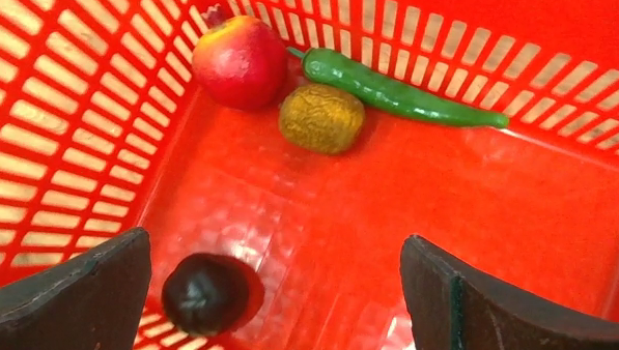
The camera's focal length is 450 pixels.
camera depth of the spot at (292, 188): 14.7 in
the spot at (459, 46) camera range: 11.7 in
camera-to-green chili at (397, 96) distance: 14.0 in
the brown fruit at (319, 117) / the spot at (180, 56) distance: 4.9 in
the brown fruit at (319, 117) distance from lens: 13.3 in
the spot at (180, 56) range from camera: 14.1 in
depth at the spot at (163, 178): 15.2 in
